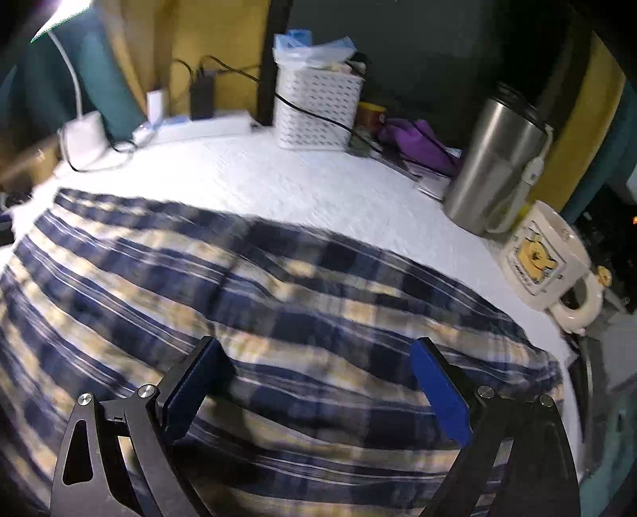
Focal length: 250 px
<question>Give me the range from the camera to point (244, 128). Give it in mm. A rough figure will do.</question>
<answer>About 310 mm</answer>
<question>Give me the range from the camera to point (321, 90). Give it in mm. A rough figure will do.</question>
<answer>About 233 mm</answer>
<question>Give me the range from the camera to point (243, 236). Give it in mm. A rough figure will do.</question>
<answer>About 140 mm</answer>
<question>Give me the range from the camera to point (239, 211). Give it in mm. A rough figure will do.</question>
<answer>About 199 mm</answer>
<question>Give me the range from the camera to point (359, 214). Give it in mm. A rough figure will do.</question>
<answer>About 221 mm</answer>
<question>Give me the range from the camera to point (321, 137). Give it in mm. A rough figure will do.</question>
<answer>About 286 mm</answer>
